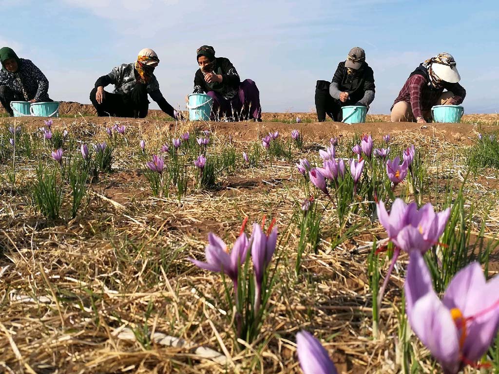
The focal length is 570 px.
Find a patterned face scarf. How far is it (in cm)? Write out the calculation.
Location: (438, 60)
Opposite edges: (429, 84), (445, 53)
Size in the image = sqrt((445 - 429)^2 + (84 - 53)^2) = 35 px
Actual size: about 28.9 cm
Depth = focal length * actual size / size in the image = 570 * 28.9 / 35 = 470.7 cm
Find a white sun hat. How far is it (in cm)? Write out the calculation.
Location: (446, 73)
Opposite edges: (431, 65), (460, 79)
Size in the image = sqrt((460 - 431)^2 + (79 - 65)^2) = 32 px
Actual size: about 25.6 cm
Depth = focal length * actual size / size in the image = 570 * 25.6 / 32 = 456.0 cm
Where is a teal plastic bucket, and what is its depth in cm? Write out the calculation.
Location: (448, 113)
Opposite edges: (431, 113), (463, 113)
Size in the image = 463 - 431 = 32 px
Actual size: about 24.5 cm
Depth = focal length * actual size / size in the image = 570 * 24.5 / 32 = 436.4 cm
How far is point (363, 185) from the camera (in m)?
2.340
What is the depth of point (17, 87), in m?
4.943
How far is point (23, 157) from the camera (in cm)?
311.6
